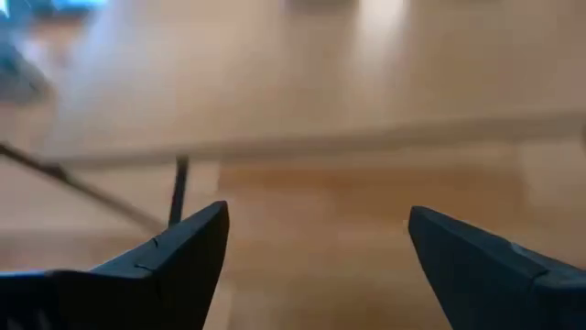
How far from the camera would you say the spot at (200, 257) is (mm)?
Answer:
About 80 millimetres from the camera.
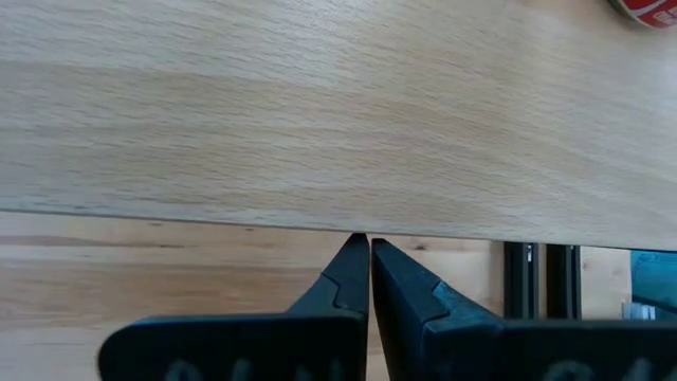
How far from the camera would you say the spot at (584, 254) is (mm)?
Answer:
About 339 millimetres from the camera.
